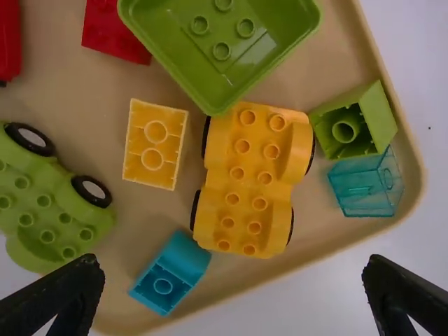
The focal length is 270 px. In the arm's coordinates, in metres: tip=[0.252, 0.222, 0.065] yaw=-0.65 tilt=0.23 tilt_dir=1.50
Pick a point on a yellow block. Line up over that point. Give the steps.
Yellow block: at (153, 143)
Spot straight below the gripper: (246, 195)
Error right in the image ≈ -0.054 m
Error up in the image ≈ 0.031 m
Image right, in the arm's axes = (cos(yaw), sin(yaw)) = (cos(-0.65), sin(-0.65)) = (0.796, -0.605)
Image up, in the arm's axes = (-sin(yaw), cos(yaw)) = (0.605, 0.796)
Move = error right × image right + error up × image up = -0.054 × (0.796, -0.605) + 0.031 × (0.605, 0.796) = (-0.024, 0.057) m
New position = tip + move = (0.252, 0.222) + (-0.024, 0.057) = (0.228, 0.279) m
Length of the move = √((-0.024)² + 0.057²) = 0.062 m
Lined up already (within 0.02 m)? 0.062 ≥ 0.02, so no
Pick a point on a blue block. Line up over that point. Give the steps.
Blue block: at (168, 274)
Spot straight below the gripper: (246, 195)
Error right in the image ≈ -0.052 m
Error up in the image ≈ -0.059 m
Image right, in the arm's axes = (cos(yaw), sin(yaw)) = (cos(-0.65), sin(-0.65)) = (0.796, -0.605)
Image up, in the arm's axes = (-sin(yaw), cos(yaw)) = (0.605, 0.796)
Move = error right × image right + error up × image up = -0.052 × (0.796, -0.605) + (-0.059) × (0.605, 0.796) = (-0.077, -0.016) m
New position = tip + move = (0.252, 0.222) + (-0.077, -0.016) = (0.175, 0.206) m
Length of the move = √((-0.077)² + (-0.016)²) = 0.079 m
Lined up already (within 0.02 m)? 0.079 ≥ 0.02, so no
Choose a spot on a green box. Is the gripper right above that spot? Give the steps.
Green box: at (216, 71)
Spot straight below the gripper: (246, 195)
Error right in the image ≈ -0.016 m
Error up in the image ≈ 0.071 m
Image right, in the arm's axes = (cos(yaw), sin(yaw)) = (cos(-0.65), sin(-0.65)) = (0.796, -0.605)
Image up, in the arm's axes = (-sin(yaw), cos(yaw)) = (0.605, 0.796)
Move = error right × image right + error up × image up = -0.016 × (0.796, -0.605) + 0.071 × (0.605, 0.796) = (0.030, 0.066) m
New position = tip + move = (0.252, 0.222) + (0.030, 0.066) = (0.282, 0.288) m
Length of the move = √(0.030² + 0.066²) = 0.072 m
Lined up (within 0.02 m)? 0.072 ≥ 0.02, so no
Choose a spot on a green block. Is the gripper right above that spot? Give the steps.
Green block: at (354, 126)
Spot straight below the gripper: (246, 195)
Error right in the image ≈ 0.059 m
Error up in the image ≈ 0.042 m
Image right, in the arm's axes = (cos(yaw), sin(yaw)) = (cos(-0.65), sin(-0.65)) = (0.796, -0.605)
Image up, in the arm's axes = (-sin(yaw), cos(yaw)) = (0.605, 0.796)
Move = error right × image right + error up × image up = 0.059 × (0.796, -0.605) + 0.042 × (0.605, 0.796) = (0.072, -0.002) m
New position = tip + move = (0.252, 0.222) + (0.072, -0.002) = (0.324, 0.220) m
Length of the move = √(0.072² + (-0.002)²) = 0.072 m
Lined up (within 0.02 m)? 0.072 ≥ 0.02, so no
